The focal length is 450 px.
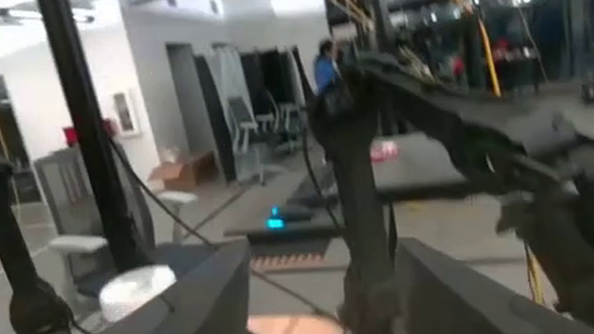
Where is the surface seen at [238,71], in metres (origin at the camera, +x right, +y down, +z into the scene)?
(-0.724, -1.171, 5.491)

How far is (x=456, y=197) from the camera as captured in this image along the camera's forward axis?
104.9 cm

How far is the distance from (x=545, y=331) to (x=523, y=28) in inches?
240.16

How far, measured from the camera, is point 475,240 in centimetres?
287.6

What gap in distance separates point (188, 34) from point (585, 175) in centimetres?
556.7

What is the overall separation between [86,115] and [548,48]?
5856 millimetres

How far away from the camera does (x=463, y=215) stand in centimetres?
331.0

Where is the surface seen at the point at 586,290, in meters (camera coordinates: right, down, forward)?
(0.190, 0.082, 0.292)

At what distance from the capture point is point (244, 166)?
5.335 m

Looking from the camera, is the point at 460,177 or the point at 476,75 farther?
the point at 476,75

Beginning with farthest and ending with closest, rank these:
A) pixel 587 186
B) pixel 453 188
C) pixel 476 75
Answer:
pixel 476 75
pixel 453 188
pixel 587 186

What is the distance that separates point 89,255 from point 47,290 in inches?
50.66

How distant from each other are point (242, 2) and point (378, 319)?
5384 millimetres

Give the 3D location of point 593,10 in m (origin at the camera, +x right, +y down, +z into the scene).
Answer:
(3.321, -1.755, 5.069)

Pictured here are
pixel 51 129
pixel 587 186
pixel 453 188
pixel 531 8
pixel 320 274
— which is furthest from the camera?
pixel 531 8

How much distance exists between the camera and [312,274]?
288.3 cm

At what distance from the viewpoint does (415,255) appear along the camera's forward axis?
9.4cm

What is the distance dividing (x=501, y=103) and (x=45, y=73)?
17.351ft

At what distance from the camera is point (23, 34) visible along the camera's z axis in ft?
15.112

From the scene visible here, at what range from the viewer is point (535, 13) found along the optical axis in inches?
206.30

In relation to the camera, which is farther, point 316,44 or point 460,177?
point 316,44

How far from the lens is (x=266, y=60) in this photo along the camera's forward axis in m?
5.612

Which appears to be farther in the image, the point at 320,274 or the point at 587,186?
the point at 320,274
